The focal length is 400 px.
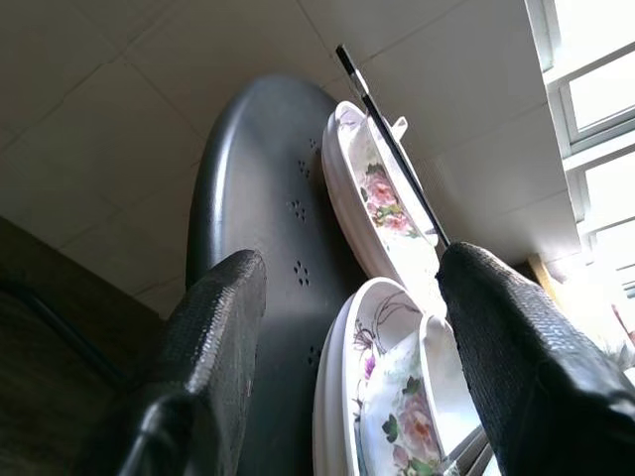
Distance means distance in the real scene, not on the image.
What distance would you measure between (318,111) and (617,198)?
0.794m

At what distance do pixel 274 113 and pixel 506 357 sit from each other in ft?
0.944

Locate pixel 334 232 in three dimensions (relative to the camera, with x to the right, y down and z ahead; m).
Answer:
(0.015, -0.001, 0.330)

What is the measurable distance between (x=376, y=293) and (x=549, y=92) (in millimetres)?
609

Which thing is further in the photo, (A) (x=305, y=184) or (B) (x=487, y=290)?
(A) (x=305, y=184)

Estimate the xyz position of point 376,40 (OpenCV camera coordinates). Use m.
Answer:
(0.081, -0.258, 0.532)

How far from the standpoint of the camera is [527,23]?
1.686ft

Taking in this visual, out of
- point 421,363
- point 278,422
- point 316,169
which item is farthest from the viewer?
point 316,169

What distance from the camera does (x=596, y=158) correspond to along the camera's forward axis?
0.746 meters

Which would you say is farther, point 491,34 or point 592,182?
point 592,182

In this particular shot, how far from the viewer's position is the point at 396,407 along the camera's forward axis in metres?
0.211

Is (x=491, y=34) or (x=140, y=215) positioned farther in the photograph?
(x=140, y=215)

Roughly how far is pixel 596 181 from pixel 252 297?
97.8 centimetres

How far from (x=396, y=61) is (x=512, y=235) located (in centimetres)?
46.9

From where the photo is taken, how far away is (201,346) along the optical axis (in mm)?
62

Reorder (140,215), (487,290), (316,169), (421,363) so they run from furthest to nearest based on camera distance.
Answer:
(140,215)
(316,169)
(421,363)
(487,290)

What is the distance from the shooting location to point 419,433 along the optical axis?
0.637 ft

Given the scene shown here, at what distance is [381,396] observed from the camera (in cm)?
22.4

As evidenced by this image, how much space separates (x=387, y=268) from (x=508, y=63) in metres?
0.422

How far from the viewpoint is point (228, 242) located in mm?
200

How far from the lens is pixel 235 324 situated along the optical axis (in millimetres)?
72

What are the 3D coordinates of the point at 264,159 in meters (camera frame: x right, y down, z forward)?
(-0.035, -0.051, 0.274)

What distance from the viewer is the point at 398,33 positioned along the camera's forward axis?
52.5cm
